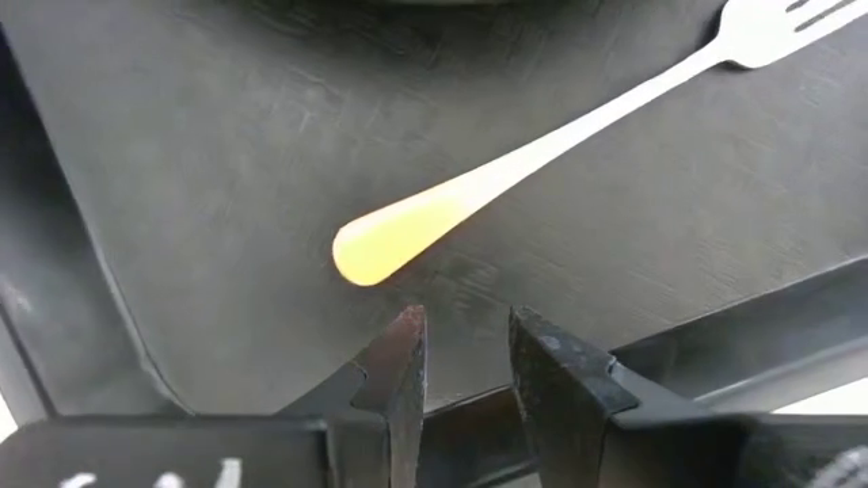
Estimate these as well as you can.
So is the fork seen at <543, 149> left of the fingers, or right of them?
A: right
B: left

A: right

Does the robot need to move its hand up or down, as its camera sees things, to point at the fork seen at <543, 149>?
A: up
B: down

A: up

what's the forward distance to the fork seen at <543, 149> from the fingertips along the approach axis
A: 32 mm
B: 18 mm
C: 10 mm

A: 32 mm

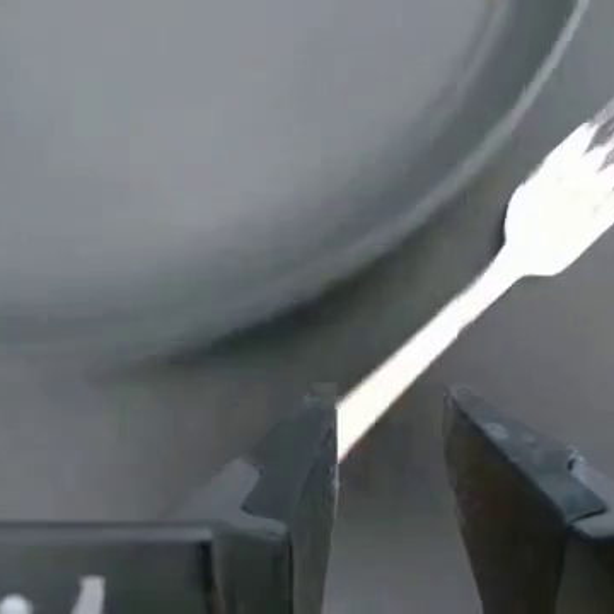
So is the fork seen at <604, 162> left of the fingers, or right of them?
A: right
B: left

A: right

Does the robot need to move its hand up or down, as its camera sees things, to point at the fork seen at <604, 162>?
A: down
B: up

B: up

what's the forward distance to the fork seen at <604, 162> from the fingertips along the approach axis
A: 34 mm
B: 57 mm

B: 57 mm

